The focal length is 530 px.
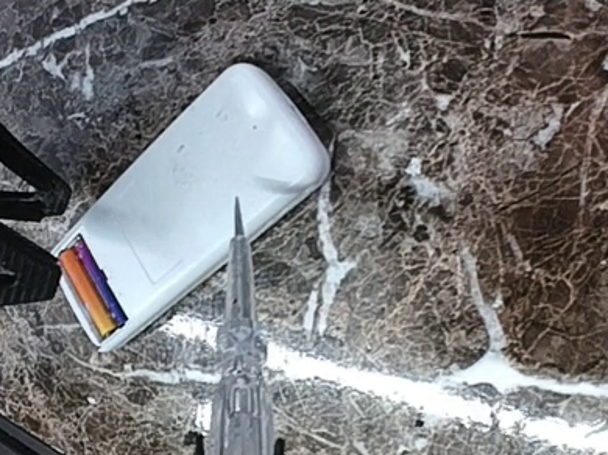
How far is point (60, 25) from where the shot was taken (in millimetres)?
238

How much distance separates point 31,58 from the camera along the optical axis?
0.246 m

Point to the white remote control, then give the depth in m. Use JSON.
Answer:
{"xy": [198, 197], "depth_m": 0.191}

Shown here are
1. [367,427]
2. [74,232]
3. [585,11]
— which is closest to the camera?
[585,11]

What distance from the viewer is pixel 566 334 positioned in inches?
6.45

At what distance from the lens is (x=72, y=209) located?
0.778 ft

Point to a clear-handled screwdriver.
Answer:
[239, 352]

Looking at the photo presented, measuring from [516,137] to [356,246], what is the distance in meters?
0.068

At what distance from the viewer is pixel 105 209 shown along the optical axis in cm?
21.0

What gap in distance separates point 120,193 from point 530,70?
0.528 feet

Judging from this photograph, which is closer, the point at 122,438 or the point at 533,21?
the point at 533,21

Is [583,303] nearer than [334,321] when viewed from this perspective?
Yes

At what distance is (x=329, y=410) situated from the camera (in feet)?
0.639

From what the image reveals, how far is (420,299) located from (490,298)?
2.4 cm

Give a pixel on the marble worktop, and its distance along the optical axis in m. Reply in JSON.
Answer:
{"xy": [532, 70], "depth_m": 0.164}

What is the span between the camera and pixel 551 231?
0.165 m

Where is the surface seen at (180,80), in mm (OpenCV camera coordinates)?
(-51, -62, 213)

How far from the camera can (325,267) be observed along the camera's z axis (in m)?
0.194

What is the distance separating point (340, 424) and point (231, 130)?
116 mm

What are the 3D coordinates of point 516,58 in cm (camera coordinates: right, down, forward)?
(7.3, -5.6, 16.6)
